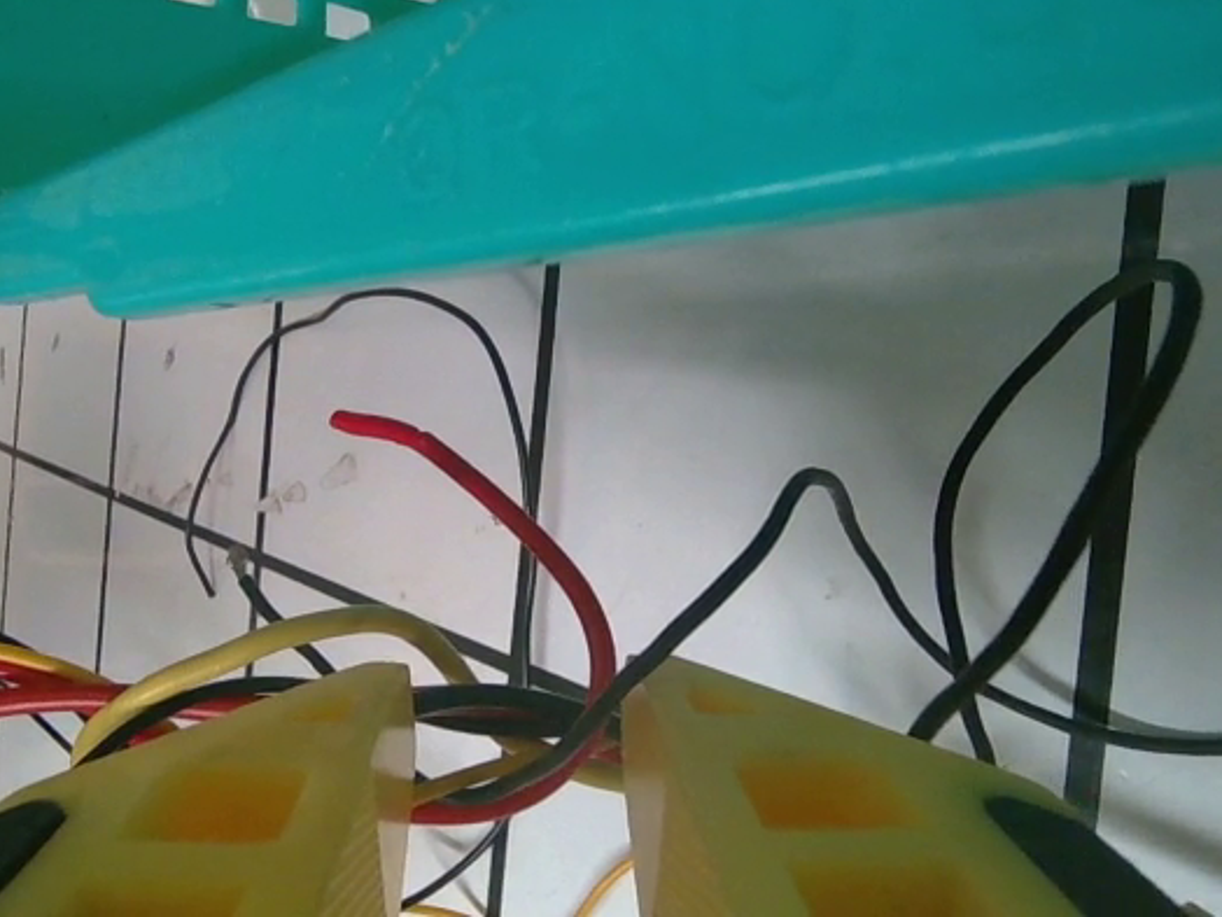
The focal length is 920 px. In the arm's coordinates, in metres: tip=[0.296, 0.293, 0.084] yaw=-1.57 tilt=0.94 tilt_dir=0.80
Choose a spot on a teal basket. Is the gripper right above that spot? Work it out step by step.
Teal basket: at (686, 57)
Where the gripper would land: (837, 627)
Offset right in the picture ~ 0.045 m (measured parallel to the ground, though from here the point appears left of the landing spot)
Offset up in the picture ~ 0.042 m
Picture right, in the arm's axes = (cos(yaw), sin(yaw)) = (cos(-1.57), sin(-1.57)) = (0.001, -1.000)
Picture up, in the arm's axes = (-sin(yaw), cos(yaw)) = (1.000, 0.001)
Move = offset right * picture right + offset up * picture up = 0.045 * (0.001, -1.000) + 0.042 * (1.000, 0.001) = (0.042, -0.045) m
New position = tip + move = (0.296, 0.293) + (0.042, -0.045) = (0.338, 0.248) m
Length of the move = sqrt(0.042**2 + (-0.045)**2) = 0.062 m
Lined up (within 0.02 m)? 0.062 >= 0.02, so no
